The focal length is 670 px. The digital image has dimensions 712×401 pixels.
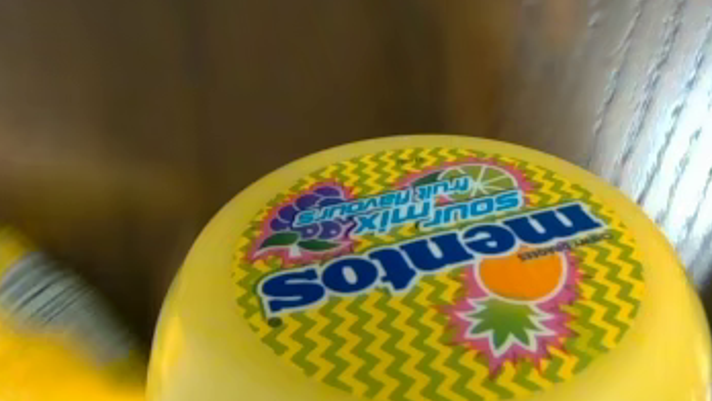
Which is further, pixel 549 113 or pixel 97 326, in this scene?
pixel 97 326

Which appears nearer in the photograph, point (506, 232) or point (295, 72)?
point (506, 232)

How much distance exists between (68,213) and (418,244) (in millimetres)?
87

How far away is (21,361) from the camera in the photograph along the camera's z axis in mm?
126

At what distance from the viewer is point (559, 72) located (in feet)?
0.305

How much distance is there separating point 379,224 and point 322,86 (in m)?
0.039

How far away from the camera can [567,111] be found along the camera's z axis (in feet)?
0.315

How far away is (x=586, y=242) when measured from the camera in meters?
0.067

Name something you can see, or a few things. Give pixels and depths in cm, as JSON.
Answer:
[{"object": "tub", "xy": [445, 297], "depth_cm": 6.2}]

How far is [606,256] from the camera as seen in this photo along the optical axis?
6.5cm

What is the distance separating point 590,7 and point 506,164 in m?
0.027

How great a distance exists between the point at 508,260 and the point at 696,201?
51mm

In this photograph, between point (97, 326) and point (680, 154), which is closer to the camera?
point (680, 154)

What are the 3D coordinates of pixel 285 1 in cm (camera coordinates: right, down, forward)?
(-1.0, -2.9, 9.7)

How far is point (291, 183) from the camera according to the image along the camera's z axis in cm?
8.0

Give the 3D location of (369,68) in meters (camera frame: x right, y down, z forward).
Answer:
(0.002, -0.020, 0.100)

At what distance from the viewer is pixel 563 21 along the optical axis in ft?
0.292

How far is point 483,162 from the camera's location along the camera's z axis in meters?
0.079
